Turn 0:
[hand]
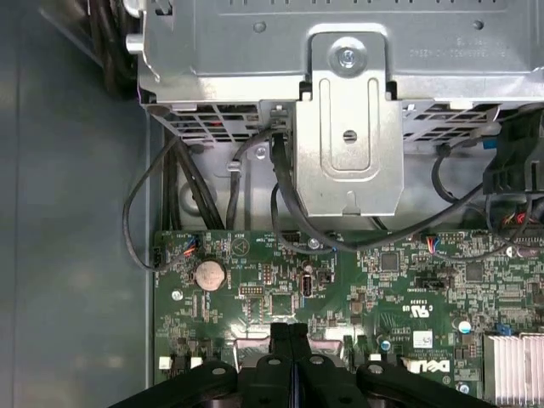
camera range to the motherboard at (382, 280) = 23.1 cm
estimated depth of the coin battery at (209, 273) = 22.7 cm
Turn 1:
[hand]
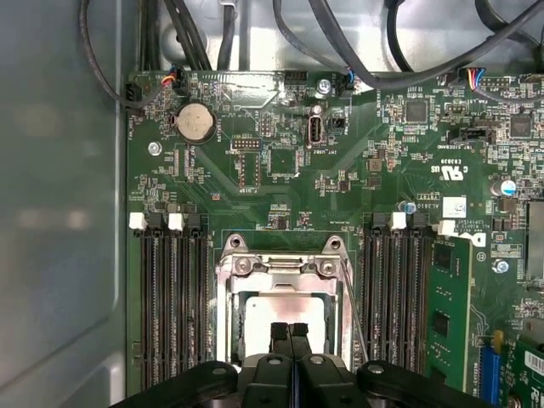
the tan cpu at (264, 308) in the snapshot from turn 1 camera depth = 18.2 cm
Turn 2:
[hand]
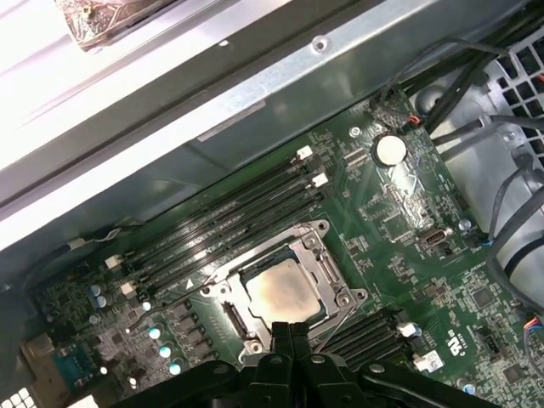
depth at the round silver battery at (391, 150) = 23.0 cm
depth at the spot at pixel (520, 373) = 23.5 cm
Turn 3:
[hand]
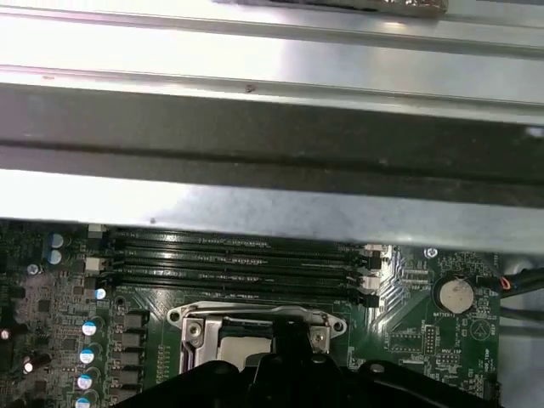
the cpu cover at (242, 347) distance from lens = 18.4 cm
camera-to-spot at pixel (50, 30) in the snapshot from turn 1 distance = 12.9 cm
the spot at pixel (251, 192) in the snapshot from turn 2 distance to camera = 23.6 cm
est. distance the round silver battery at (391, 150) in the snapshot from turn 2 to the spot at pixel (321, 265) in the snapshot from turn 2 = 9.2 cm
